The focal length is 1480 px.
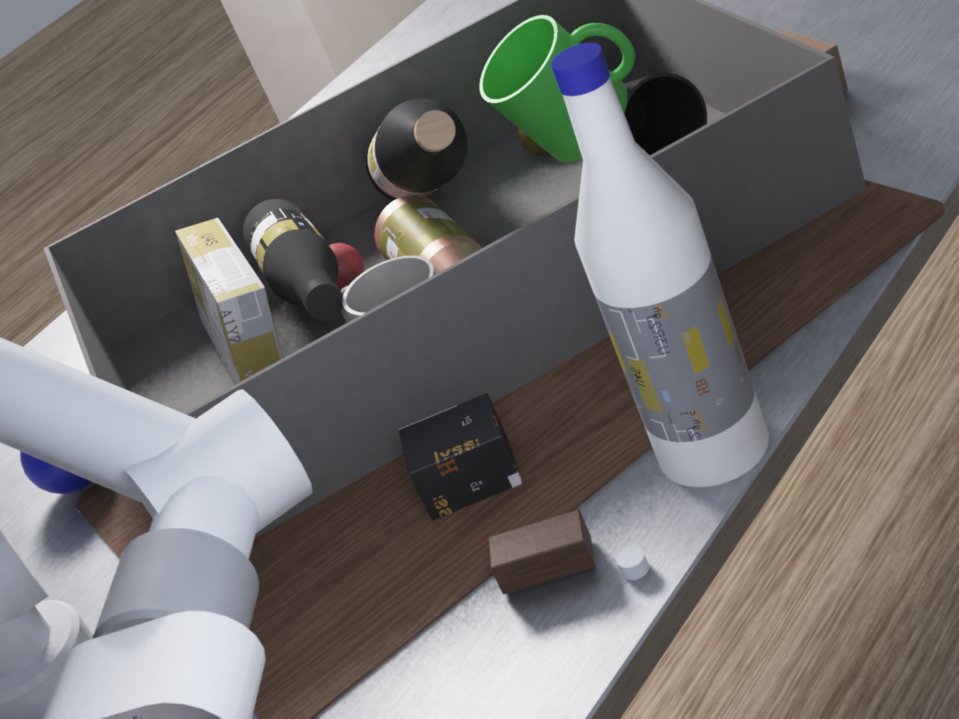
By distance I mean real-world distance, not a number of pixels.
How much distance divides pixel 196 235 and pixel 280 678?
0.481 m

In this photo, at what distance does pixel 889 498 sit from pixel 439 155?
50.34 inches

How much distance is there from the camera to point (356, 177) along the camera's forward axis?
56.70 inches

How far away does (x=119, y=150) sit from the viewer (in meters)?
4.511

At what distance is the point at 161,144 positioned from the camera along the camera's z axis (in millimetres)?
4431

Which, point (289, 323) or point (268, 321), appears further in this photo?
point (289, 323)

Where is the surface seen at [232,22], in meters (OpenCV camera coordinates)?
(-0.551, -0.753, 3.305)

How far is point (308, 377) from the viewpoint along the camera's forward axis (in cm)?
105.7

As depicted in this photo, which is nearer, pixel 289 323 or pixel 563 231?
pixel 563 231

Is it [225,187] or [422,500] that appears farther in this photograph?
[225,187]

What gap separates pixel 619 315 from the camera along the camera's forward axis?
2.960 feet

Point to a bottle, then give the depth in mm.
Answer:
[416, 149], 1164 mm

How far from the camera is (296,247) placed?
1208mm

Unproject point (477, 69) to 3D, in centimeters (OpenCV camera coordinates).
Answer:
(-0.2, -28.2, 144.0)

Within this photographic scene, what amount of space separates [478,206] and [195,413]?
43.4 cm

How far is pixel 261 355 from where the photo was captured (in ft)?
4.001

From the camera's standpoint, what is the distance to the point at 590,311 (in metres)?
1.125

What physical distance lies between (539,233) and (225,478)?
362 millimetres
